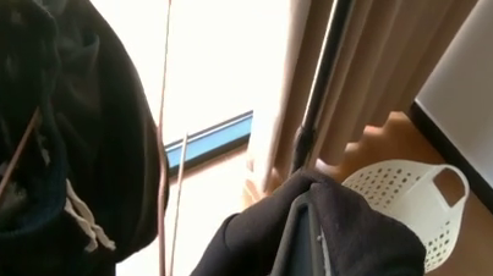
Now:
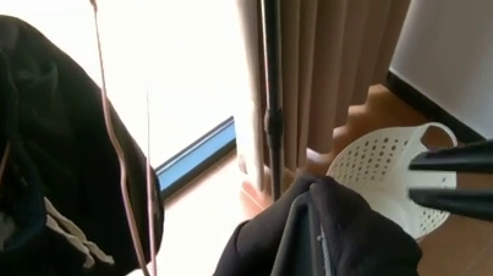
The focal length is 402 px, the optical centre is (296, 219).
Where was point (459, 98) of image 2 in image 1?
[476, 144]
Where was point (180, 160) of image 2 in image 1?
[188, 144]
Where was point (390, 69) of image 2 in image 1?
[416, 100]
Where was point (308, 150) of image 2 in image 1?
[318, 161]
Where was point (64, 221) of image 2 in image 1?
[78, 203]
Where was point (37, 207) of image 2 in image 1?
[58, 187]
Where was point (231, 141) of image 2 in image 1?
[245, 135]
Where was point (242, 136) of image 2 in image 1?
[259, 136]
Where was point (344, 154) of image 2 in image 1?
[356, 176]
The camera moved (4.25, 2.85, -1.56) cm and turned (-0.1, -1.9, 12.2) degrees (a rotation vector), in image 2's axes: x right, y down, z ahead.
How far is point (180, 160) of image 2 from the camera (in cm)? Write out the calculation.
Match in image 1: (188, 144)
Lens distortion: small
With the camera's turn undone = (188, 144) rotated by (0.1, 1.9, -12.2) degrees = (189, 167)
Shift in x = 189 - 180 = 9 px, too small to triangulate
Estimated depth ≈ 158.2 cm
